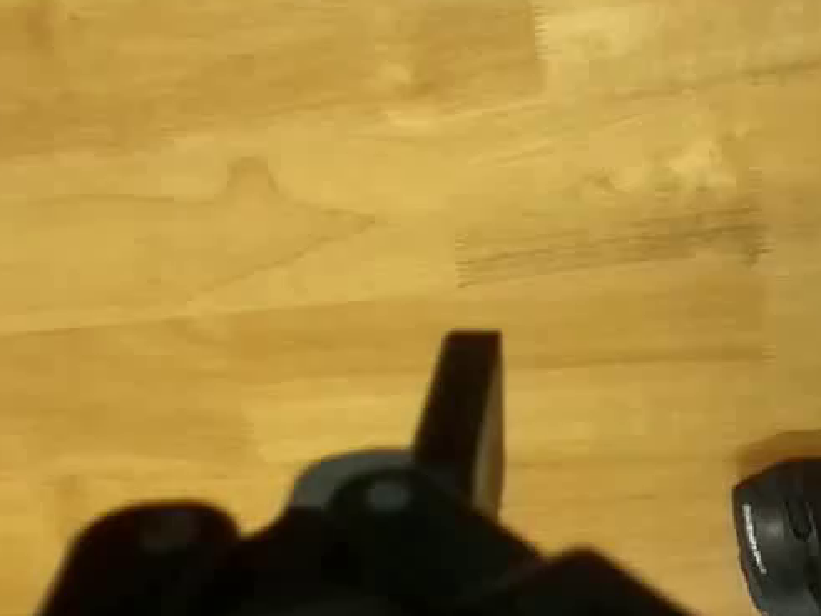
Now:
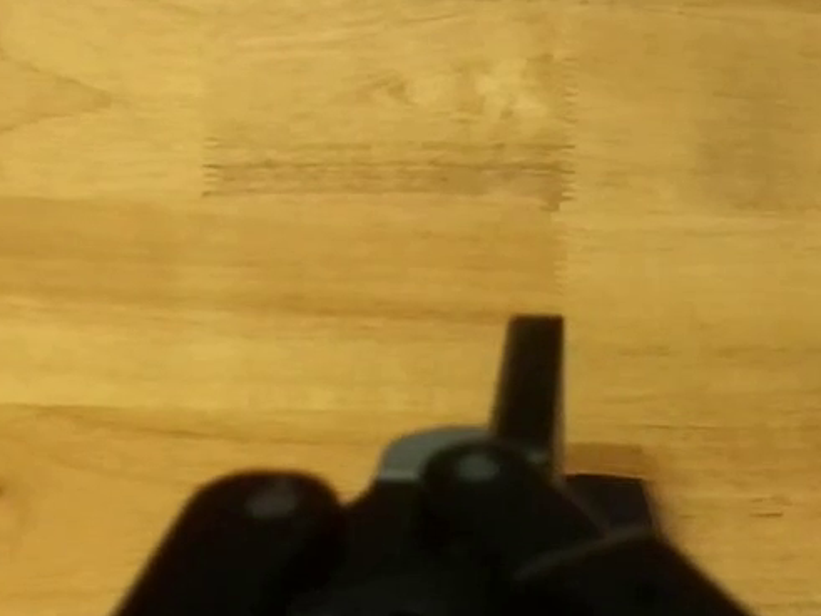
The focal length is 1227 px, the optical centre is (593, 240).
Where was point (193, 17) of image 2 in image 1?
[425, 146]
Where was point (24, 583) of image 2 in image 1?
hidden
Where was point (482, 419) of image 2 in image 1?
[715, 435]
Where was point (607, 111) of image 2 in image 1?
[790, 174]
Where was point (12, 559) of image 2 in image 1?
hidden
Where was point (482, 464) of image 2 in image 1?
on the gripper
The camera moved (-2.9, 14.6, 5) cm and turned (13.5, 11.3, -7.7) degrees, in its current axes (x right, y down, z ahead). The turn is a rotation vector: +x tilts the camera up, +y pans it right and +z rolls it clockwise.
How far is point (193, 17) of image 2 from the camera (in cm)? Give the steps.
Same point in image 1: (425, 146)
Lens distortion: small
Without the rotation = (425, 146) rotated by (-13.5, -11.3, 7.7) degrees = (161, 399)
Parallax in y = 399 - 17 = 382 px
Pixels from centre = 399 - 240 = 159 px
Depth = (focal length × move down - pixels from centre × move ahead) / parallax = (1227 × 14.6 - 159 × 5) / 382 = (17914.2 - 795) / 382 = 17119.2 / 382 = 44.8 cm
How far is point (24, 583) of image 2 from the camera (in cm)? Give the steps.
Same point in image 1: hidden, so can't triangulate
Depth by eye ≈ 46.4 cm
